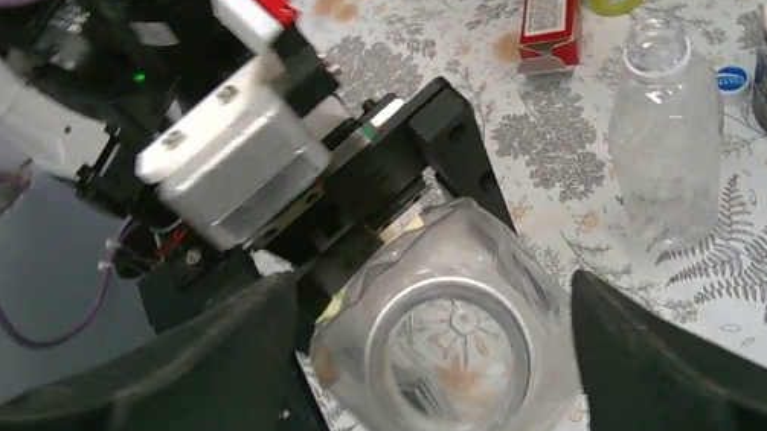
Operator: Is the labelled bottle at column 667, row 113 closer to the image's left edge than to its right edge?
Robot: No.
Operator: To set a cup down right next to the labelled bottle at column 667, row 113, which side of the image should it go on, left or right?
Robot: Right.
